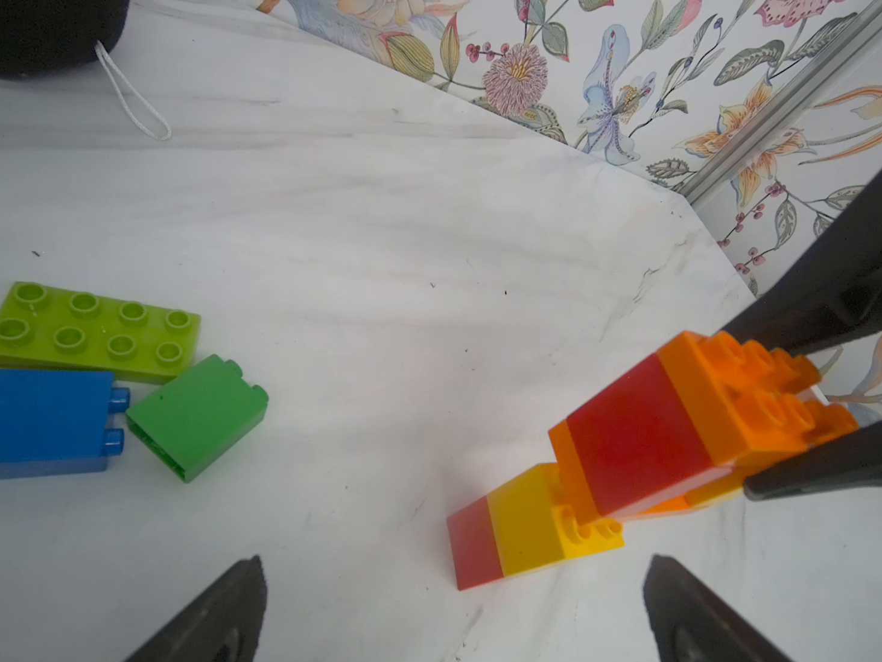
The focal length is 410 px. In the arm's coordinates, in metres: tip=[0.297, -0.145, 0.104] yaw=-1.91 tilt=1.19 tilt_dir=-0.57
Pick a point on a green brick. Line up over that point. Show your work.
Green brick: at (54, 327)
Going straight down, the gripper lands at: (342, 627)
Offset right in the picture ≈ -0.131 m
Offset up in the picture ≈ 0.085 m
Picture right, in the arm's axes = (cos(yaw), sin(yaw)) = (cos(-1.91), sin(-1.91)) = (-0.333, -0.943)
Picture up, in the arm's axes = (-sin(yaw), cos(yaw)) = (0.943, -0.333)
Move = offset right · picture right + offset up · picture up = -0.131 · (-0.333, -0.943) + 0.085 · (0.943, -0.333) = (0.124, 0.095) m
New position = tip + move = (0.297, -0.145) + (0.124, 0.095) = (0.421, -0.050) m
Length of the move = √(0.124² + 0.095²) = 0.156 m
Lined up already (within 0.02 m)? 0.156 ≥ 0.02, so no
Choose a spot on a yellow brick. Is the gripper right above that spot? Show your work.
Yellow brick: at (541, 536)
Going straight down, the gripper lands at: (342, 627)
Offset right in the picture ≈ 0.047 m
Offset up in the picture ≈ 0.021 m
Picture right, in the arm's axes = (cos(yaw), sin(yaw)) = (cos(-1.91), sin(-1.91)) = (-0.333, -0.943)
Picture up, in the arm's axes = (-sin(yaw), cos(yaw)) = (0.943, -0.333)
Move = offset right · picture right + offset up · picture up = 0.047 · (-0.333, -0.943) + 0.021 · (0.943, -0.333) = (0.004, -0.051) m
New position = tip + move = (0.297, -0.145) + (0.004, -0.051) = (0.301, -0.196) m
Length of the move = √(0.004² + (-0.051)²) = 0.051 m
Lined up (within 0.02 m)? 0.051 ≥ 0.02, so no
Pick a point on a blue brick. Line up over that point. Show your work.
Blue brick: at (26, 426)
Going straight down, the gripper lands at: (342, 627)
Offset right in the picture ≈ -0.118 m
Offset up in the picture ≈ 0.046 m
Picture right, in the arm's axes = (cos(yaw), sin(yaw)) = (cos(-1.91), sin(-1.91)) = (-0.333, -0.943)
Picture up, in the arm's axes = (-sin(yaw), cos(yaw)) = (0.943, -0.333)
Move = offset right · picture right + offset up · picture up = -0.118 · (-0.333, -0.943) + 0.046 · (0.943, -0.333) = (0.083, 0.096) m
New position = tip + move = (0.297, -0.145) + (0.083, 0.096) = (0.380, -0.049) m
Length of the move = √(0.083² + 0.096²) = 0.127 m
Lined up already (within 0.02 m)? 0.127 ≥ 0.02, so no
